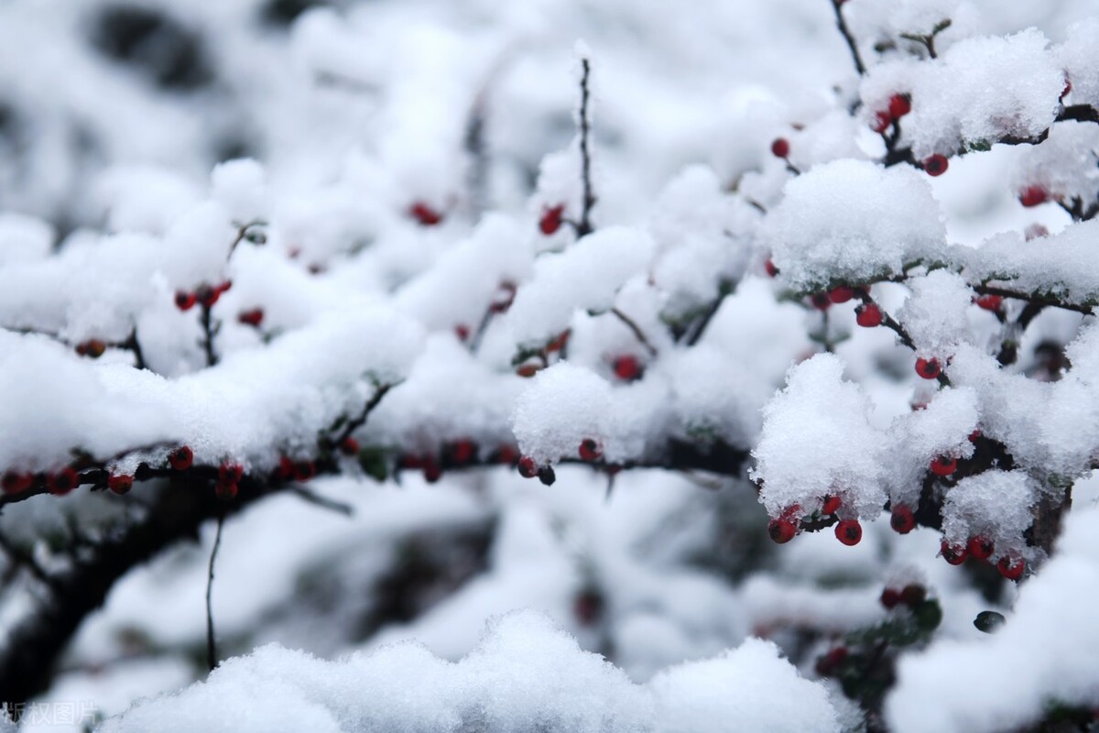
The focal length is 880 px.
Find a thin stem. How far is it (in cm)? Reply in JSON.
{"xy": [209, 598], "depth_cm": 23.0}
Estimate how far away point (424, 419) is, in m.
0.28
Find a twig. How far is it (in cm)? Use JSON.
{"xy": [584, 154], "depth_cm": 28.3}
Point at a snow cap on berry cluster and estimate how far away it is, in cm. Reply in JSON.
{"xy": [852, 224], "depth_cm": 21.8}
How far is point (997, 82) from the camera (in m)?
0.22
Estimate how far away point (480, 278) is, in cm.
30.8
